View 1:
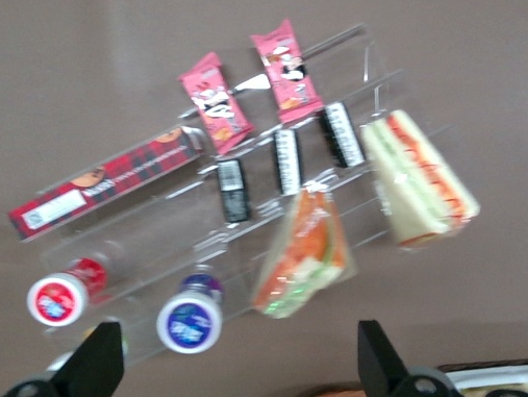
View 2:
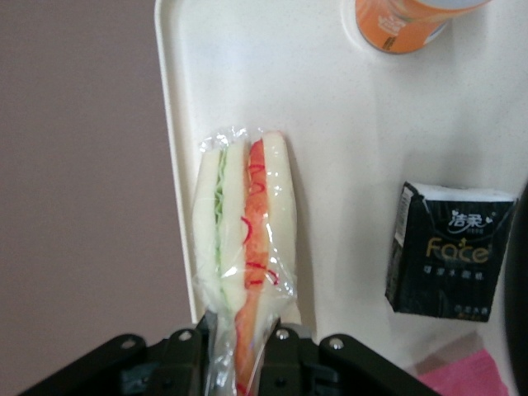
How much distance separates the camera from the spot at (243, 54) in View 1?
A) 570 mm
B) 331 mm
A) 570 mm
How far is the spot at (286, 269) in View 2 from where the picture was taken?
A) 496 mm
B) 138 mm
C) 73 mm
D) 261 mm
B) 138 mm
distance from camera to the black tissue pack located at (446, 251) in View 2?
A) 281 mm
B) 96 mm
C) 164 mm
C) 164 mm
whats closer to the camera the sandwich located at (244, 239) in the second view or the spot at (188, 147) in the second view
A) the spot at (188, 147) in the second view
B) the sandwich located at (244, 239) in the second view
B) the sandwich located at (244, 239) in the second view
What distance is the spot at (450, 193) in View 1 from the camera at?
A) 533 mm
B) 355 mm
B) 355 mm
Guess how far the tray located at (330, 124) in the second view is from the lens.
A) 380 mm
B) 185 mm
B) 185 mm
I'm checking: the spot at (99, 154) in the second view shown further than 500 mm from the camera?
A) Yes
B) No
B) No
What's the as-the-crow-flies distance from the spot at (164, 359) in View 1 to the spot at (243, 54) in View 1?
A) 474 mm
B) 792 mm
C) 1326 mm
A) 474 mm
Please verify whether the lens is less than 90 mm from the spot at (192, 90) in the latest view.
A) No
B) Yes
A) No
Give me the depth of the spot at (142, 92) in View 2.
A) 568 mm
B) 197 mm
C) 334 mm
B) 197 mm
